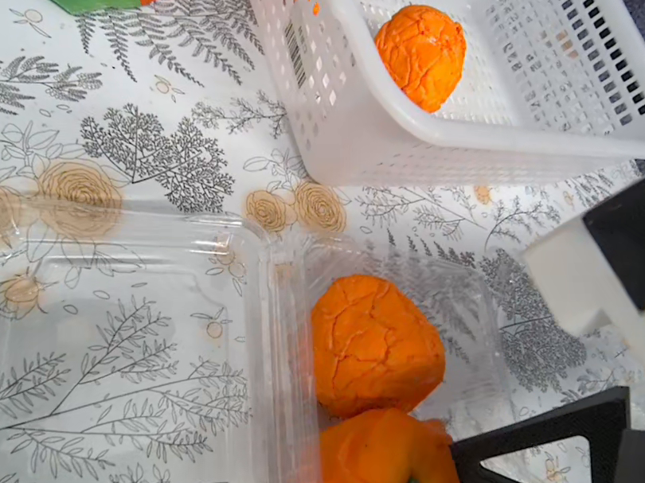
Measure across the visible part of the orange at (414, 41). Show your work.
Physical size ≈ 6.1 cm
Endpoints: (391, 18), (457, 84)
Apparent size = √((457 − 391)² + (84 − 18)²) = 93 px
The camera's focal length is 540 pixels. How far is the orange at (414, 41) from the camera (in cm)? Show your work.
Depth = focal length × physical size / apparent size = 540 × 6.1 / 93 = 35.4 cm
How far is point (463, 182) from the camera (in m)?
0.400
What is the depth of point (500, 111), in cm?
49.0
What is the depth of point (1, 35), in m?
0.271
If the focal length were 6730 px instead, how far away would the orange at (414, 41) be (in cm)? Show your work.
Depth = focal length × physical size / apparent size = 6730 × 6.1 / 93 = 441.4 cm
